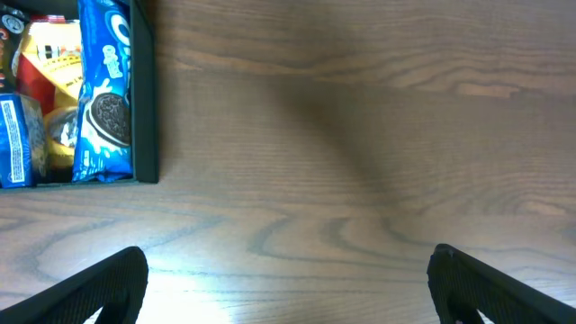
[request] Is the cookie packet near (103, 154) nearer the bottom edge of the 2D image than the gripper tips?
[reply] no
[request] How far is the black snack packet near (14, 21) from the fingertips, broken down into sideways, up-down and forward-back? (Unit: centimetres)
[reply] left: 25.8cm, then up: 7.7cm, then forward: 23.1cm
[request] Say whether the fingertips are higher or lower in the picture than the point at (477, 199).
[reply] lower
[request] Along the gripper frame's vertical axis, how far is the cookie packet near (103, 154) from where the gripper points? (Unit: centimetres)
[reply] down: 2.2cm
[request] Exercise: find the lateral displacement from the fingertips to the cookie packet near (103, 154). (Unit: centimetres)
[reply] left: 14.9cm
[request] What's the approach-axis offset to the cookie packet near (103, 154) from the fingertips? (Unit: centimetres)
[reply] 14.4cm
